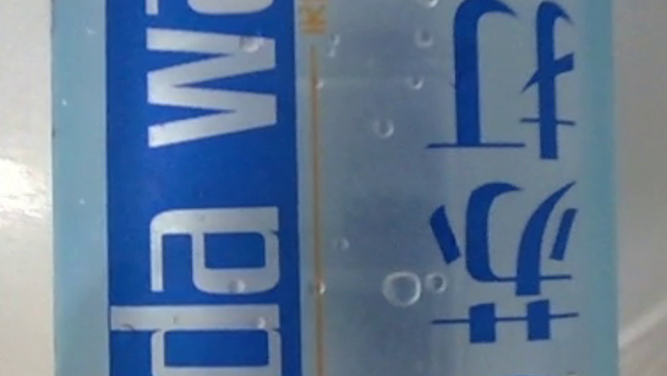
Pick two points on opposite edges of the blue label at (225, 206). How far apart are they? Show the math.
Physical size ≈ 1.6 cm
Opposite edges: (109, 209), (298, 205)
Size in the image = √((298 − 109)² + (209 − 205)²) = 189 px
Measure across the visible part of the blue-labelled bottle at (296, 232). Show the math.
Physical size ≈ 4.9 cm
Opposite edges: (58, 233), (614, 232)
Size in the image = √((614 − 58)² + (233 − 232)²) = 556 px
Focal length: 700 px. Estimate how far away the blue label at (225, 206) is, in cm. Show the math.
Distance = focal length × physical size / size in the image = 700 × 1.6 / 189 = 5.9 cm
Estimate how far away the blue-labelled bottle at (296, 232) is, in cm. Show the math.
Distance = focal length × physical size / size in the image = 700 × 4.9 / 556 = 6.2 cm
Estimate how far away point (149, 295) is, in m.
0.058
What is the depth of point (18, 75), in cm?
11.8
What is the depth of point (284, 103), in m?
0.057
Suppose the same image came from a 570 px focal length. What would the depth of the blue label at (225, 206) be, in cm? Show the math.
Distance = focal length × physical size / size in the image = 570 × 1.6 / 189 = 4.8 cm
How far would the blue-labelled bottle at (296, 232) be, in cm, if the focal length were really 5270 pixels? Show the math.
Distance = focal length × physical size / size in the image = 5270 × 4.9 / 556 = 46.4 cm
